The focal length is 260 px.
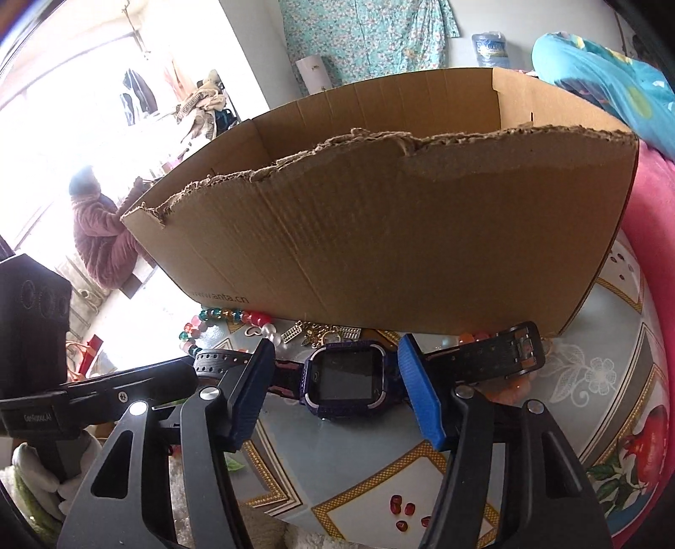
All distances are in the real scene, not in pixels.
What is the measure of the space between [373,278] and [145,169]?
278.5cm

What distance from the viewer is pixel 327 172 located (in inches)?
3.06

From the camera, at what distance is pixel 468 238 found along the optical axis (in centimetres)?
8.1

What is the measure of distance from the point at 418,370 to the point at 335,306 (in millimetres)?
66

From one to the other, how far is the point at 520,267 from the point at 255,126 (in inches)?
13.49

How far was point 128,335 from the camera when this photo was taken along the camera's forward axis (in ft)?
0.787

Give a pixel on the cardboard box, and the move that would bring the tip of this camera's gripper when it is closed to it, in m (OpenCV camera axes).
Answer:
(401,237), offset (0.023, -0.052, -0.039)

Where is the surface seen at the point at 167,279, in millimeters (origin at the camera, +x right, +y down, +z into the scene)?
(-221, 0, 292)

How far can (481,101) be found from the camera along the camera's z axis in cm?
18.4

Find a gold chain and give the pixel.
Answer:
(314,334)

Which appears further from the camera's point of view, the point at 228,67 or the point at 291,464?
the point at 228,67

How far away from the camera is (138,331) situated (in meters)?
0.239

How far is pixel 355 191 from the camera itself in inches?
3.18

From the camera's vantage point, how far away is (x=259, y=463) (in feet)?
0.376

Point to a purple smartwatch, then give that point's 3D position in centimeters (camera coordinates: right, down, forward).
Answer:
(344, 378), at (0.5, 5.0, 12.4)

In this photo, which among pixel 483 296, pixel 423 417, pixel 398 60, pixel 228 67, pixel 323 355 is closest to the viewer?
pixel 423 417

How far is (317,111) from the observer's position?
0.848 feet

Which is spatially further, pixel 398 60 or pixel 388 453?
pixel 398 60

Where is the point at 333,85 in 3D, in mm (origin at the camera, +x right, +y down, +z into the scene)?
(-8, -1604, 1717)

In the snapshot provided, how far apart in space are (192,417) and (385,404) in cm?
8.5
